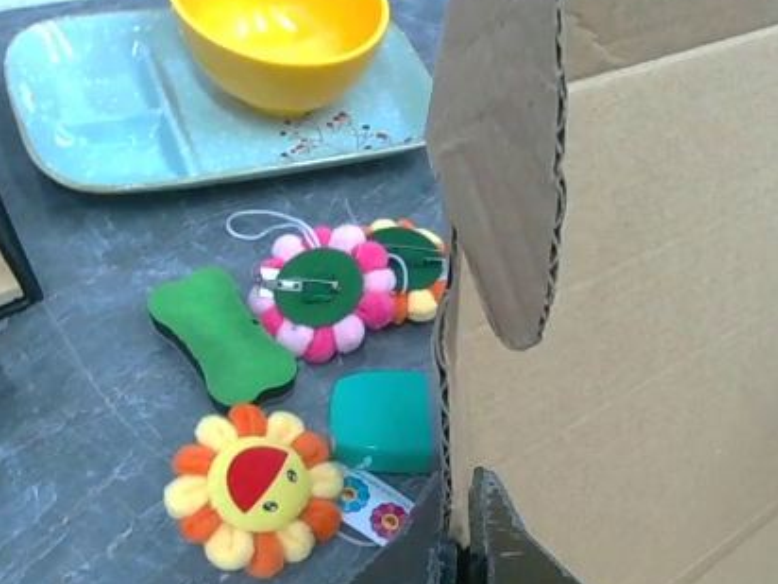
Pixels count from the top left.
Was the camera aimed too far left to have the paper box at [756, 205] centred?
Yes
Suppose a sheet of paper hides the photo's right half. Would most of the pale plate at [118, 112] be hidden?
No
